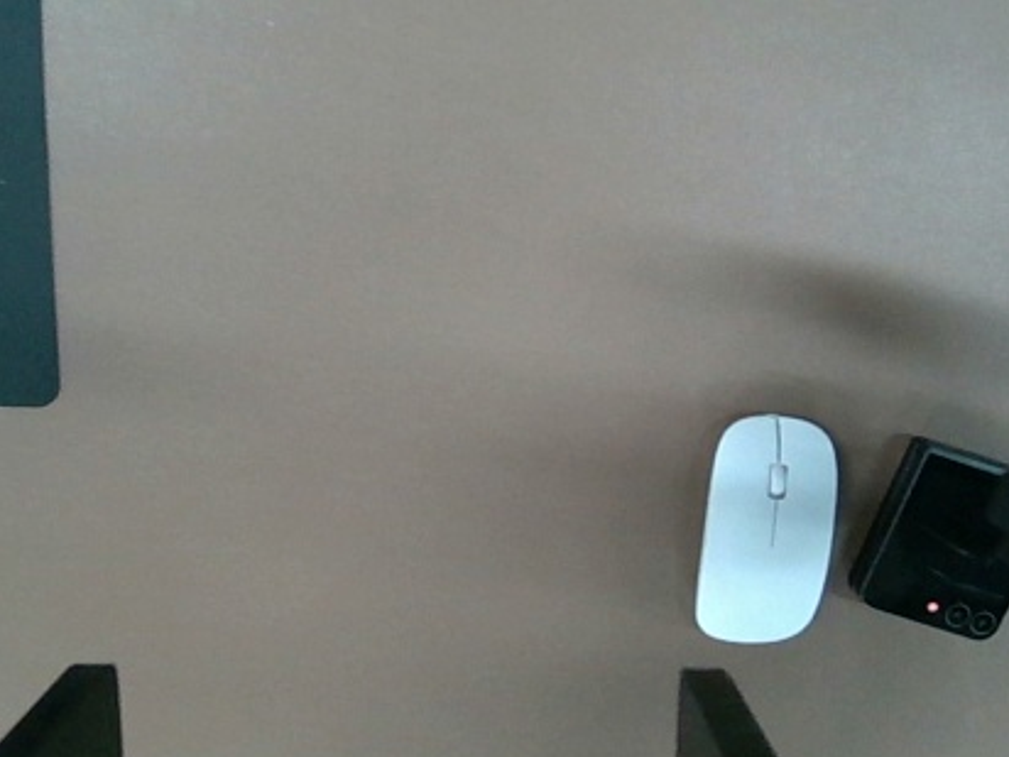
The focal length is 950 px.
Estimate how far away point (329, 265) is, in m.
0.42
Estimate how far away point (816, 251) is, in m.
0.42
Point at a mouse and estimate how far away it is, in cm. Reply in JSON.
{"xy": [770, 525], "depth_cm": 42.4}
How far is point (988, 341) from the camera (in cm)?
43.0
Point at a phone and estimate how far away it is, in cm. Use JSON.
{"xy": [936, 547], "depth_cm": 43.4}
